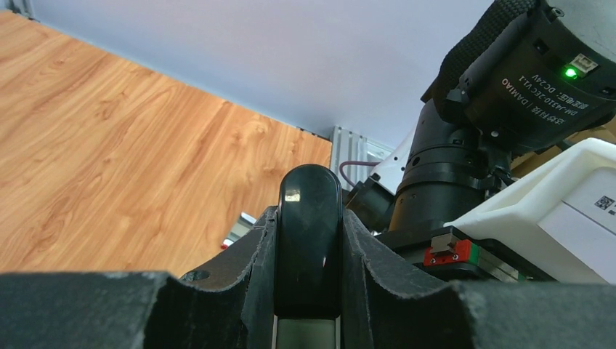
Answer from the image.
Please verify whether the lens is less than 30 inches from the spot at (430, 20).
Yes

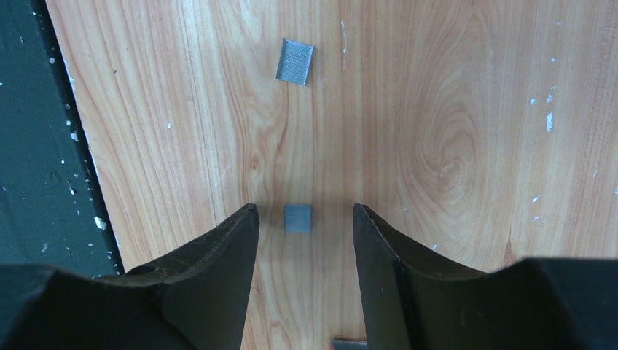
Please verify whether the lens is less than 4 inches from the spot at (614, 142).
No

